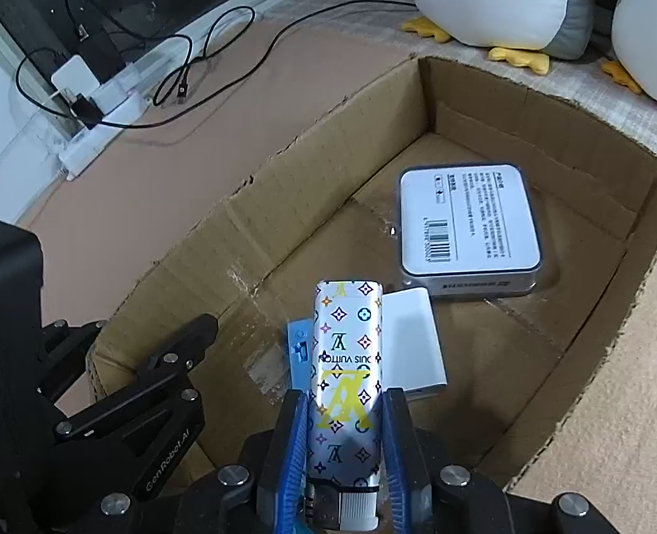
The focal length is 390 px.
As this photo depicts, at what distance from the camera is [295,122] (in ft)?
1.019

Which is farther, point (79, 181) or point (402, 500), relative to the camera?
point (79, 181)

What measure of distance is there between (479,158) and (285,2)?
448 millimetres

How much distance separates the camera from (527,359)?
167mm

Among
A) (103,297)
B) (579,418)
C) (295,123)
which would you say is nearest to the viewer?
(579,418)

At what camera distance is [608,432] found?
140 millimetres

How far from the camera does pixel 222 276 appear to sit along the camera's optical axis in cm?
21.2

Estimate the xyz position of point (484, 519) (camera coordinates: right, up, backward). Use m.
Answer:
(0.029, -0.047, -0.058)

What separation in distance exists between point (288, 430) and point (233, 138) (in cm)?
28.8

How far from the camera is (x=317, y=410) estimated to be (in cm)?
11.2

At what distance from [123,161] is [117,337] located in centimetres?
26.7

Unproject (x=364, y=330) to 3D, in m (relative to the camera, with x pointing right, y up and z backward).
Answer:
(0.012, -0.020, -0.122)

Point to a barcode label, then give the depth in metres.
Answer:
(437, 241), 0.180 metres

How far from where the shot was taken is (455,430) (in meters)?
0.161

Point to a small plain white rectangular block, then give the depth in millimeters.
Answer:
(418, 342), 165 millimeters

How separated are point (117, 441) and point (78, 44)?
0.461 m

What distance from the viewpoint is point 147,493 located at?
0.366 ft

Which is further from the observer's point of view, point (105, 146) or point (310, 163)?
point (105, 146)

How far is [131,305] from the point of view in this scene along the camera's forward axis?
178 millimetres
